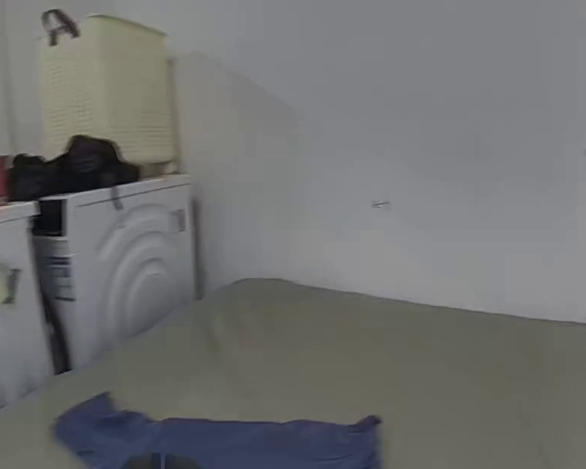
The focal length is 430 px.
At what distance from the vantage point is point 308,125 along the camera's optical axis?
1340 millimetres

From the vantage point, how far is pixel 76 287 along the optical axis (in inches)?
34.60

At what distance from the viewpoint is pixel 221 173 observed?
1466 mm

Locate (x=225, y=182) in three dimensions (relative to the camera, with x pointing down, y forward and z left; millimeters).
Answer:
(-180, 1467, 225)

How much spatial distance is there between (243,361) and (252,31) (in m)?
1.058

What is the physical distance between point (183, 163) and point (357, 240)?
668 millimetres

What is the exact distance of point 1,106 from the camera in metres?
1.468

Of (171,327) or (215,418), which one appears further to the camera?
(171,327)

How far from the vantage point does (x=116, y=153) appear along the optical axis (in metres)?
1.031

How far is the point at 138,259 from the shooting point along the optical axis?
3.623ft

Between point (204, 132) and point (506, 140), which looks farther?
point (204, 132)

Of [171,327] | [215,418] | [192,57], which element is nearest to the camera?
[215,418]

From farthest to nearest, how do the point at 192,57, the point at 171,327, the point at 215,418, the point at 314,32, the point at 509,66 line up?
1. the point at 192,57
2. the point at 314,32
3. the point at 509,66
4. the point at 171,327
5. the point at 215,418

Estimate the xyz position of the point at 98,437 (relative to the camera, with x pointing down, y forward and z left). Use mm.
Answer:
(294, 523, 268)

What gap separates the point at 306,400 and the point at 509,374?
0.441m

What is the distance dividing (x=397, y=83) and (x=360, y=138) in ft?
0.657

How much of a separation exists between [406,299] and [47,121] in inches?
48.24

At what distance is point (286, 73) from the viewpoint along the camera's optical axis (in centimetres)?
133.0

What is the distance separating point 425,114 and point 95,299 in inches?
40.92

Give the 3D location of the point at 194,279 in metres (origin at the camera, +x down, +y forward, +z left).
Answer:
(0.151, 1.412, 0.327)

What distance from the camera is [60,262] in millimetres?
865

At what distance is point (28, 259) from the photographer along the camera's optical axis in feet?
2.457

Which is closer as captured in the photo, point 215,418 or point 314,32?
point 215,418
